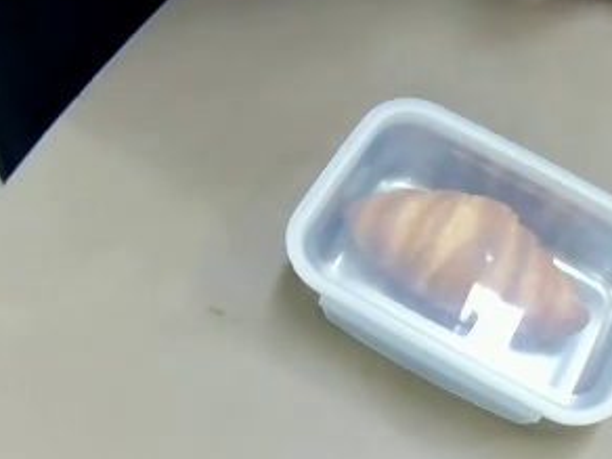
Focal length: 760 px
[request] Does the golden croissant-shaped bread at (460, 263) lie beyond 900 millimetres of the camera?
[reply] nope
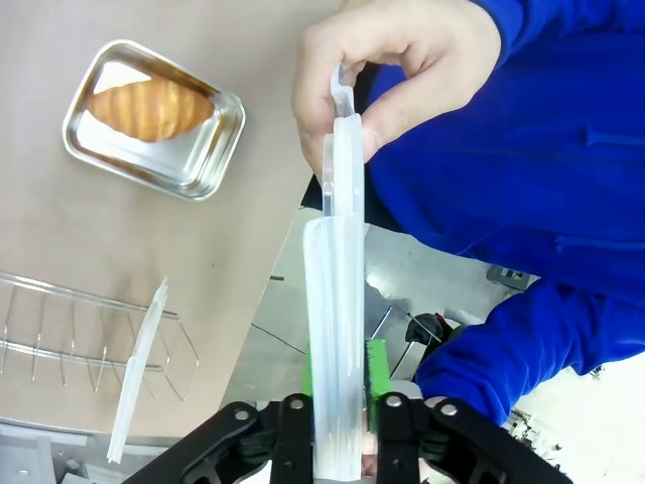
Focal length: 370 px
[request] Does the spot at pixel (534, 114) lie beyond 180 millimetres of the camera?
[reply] yep
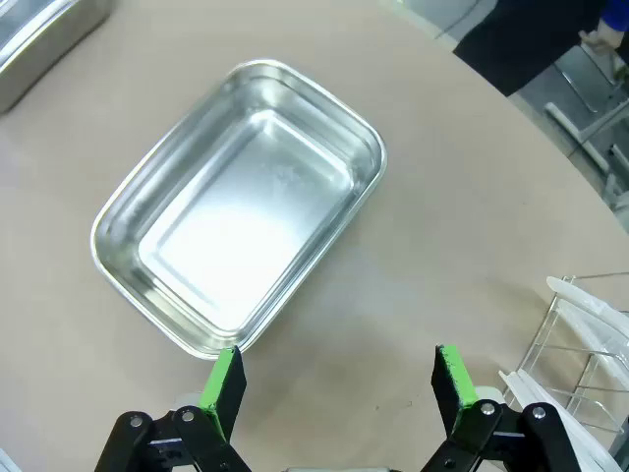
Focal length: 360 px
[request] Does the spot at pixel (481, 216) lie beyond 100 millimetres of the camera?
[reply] yep
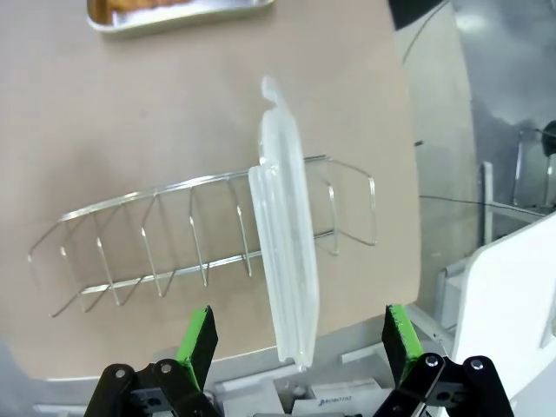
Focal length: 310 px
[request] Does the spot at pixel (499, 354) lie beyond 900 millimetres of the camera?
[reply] nope
